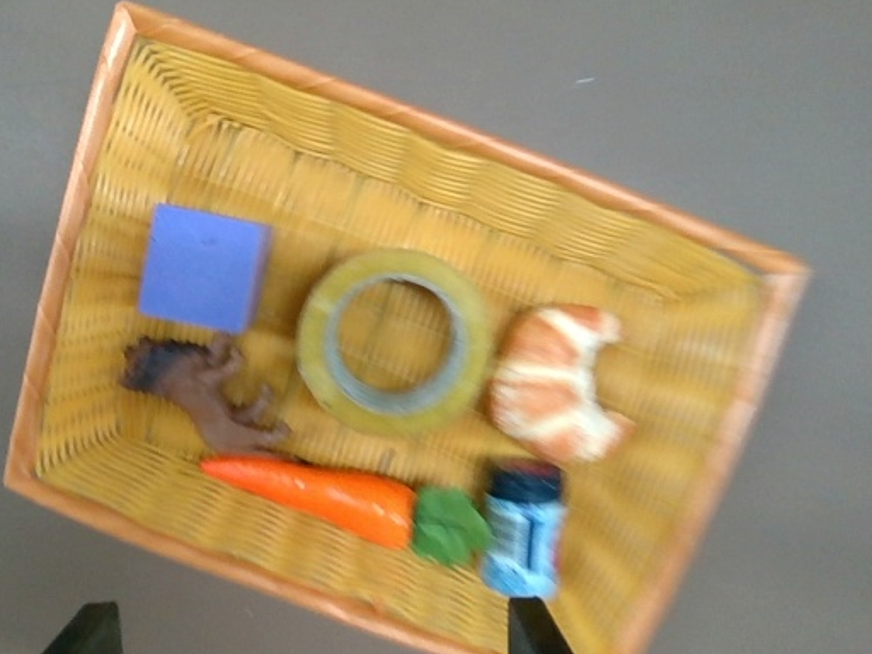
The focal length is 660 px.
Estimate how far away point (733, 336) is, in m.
0.37
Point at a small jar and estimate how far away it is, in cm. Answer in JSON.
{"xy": [523, 506], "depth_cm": 39.6}
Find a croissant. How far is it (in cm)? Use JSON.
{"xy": [544, 404], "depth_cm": 38.3}
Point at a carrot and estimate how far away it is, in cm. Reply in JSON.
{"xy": [365, 503], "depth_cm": 41.3}
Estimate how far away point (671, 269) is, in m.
0.38
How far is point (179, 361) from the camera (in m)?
0.41
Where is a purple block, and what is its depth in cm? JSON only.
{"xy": [206, 259], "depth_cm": 36.1}
